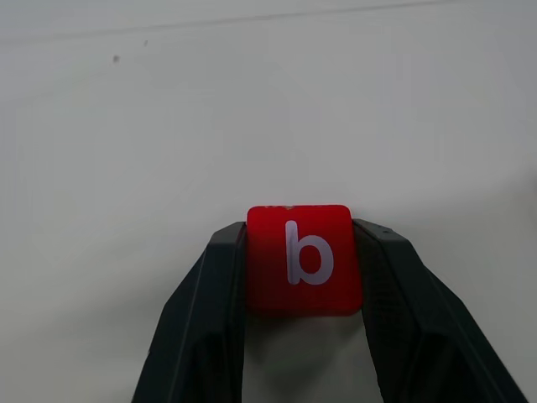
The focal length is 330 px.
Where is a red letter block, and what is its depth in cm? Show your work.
Position in the image: (304, 256)
Endpoints: (303, 206), (305, 316)
Size in pixels = sqrt((305 - 303)**2 + (316 - 206)**2) = 110 px
True size ~ 3.0 cm
Depth = focal length * true size / size in pixels = 330 * 3.0 / 110 = 9.0 cm
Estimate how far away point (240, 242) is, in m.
0.081
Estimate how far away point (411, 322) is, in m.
0.061
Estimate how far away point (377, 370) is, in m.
0.076
